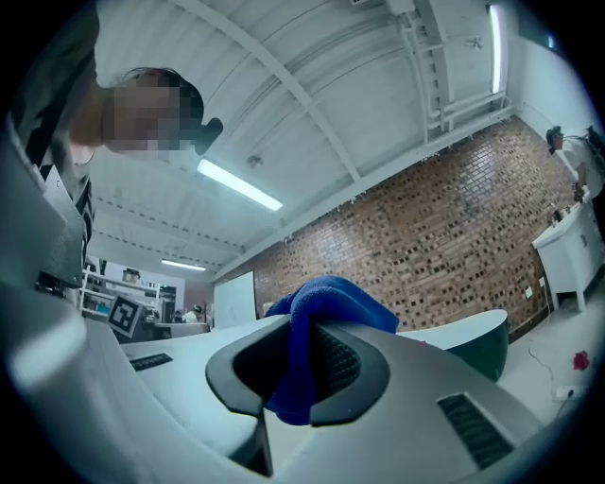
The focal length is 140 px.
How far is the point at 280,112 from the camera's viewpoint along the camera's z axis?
61.13 inches

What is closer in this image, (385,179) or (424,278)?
(424,278)

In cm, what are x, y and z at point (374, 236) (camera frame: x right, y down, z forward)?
(118.6, -11.2, 213.7)

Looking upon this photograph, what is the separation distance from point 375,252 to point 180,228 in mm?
4712

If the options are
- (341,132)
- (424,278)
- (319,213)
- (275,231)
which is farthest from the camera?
(275,231)

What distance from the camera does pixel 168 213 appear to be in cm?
272.8

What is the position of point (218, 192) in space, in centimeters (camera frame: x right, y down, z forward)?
(-161.5, -101.5, 250.8)

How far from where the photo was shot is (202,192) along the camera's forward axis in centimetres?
230.2

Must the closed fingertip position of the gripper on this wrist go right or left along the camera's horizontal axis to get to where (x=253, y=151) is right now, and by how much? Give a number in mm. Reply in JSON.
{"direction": "left", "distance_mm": 733}

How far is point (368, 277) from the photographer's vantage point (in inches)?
79.83

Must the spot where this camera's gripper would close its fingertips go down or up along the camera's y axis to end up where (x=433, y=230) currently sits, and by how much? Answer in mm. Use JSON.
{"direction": "up", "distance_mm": 246}

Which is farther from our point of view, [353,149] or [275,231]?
[275,231]

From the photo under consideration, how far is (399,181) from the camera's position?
2.084 metres

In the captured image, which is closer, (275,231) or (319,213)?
(319,213)

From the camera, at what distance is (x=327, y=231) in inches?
108.57

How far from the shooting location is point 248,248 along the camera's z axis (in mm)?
4621

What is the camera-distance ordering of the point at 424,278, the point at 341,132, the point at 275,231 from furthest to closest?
the point at 275,231 → the point at 341,132 → the point at 424,278

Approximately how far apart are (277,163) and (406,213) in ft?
7.532

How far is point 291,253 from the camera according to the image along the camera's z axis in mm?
3199

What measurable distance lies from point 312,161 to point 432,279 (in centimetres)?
266.4

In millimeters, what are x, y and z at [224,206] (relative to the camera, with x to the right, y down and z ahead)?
(-1772, -867, 3040)

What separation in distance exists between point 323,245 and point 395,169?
6.482 ft

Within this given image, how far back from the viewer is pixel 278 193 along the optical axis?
2946mm

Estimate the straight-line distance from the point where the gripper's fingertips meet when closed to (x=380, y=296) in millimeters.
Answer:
2190

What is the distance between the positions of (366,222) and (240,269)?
3.977 meters

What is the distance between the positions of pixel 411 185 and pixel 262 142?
98.10 inches

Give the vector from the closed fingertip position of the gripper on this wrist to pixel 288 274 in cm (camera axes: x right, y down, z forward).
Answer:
(-25.5, 62.3, 296.9)
